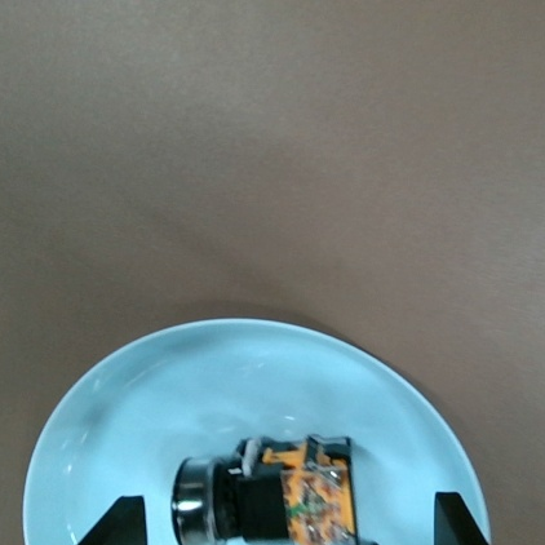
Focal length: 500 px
Query: Hey, is the light blue plate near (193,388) within 100 mm of your fingertips right now? (yes/no)
Result: Yes
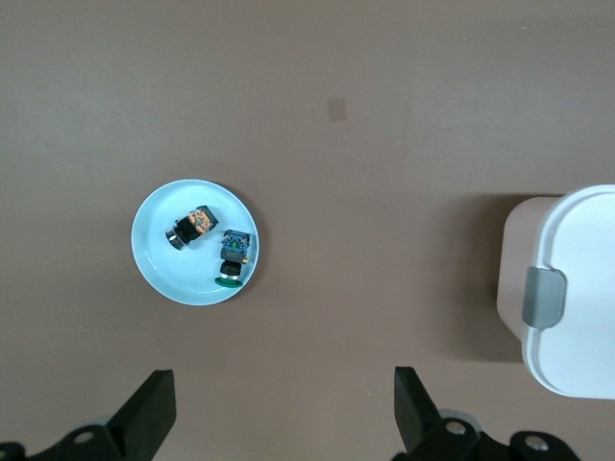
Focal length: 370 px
Query: Hey, is the light blue plate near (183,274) within 170 mm of your fingertips right now? (yes/no)
Result: No
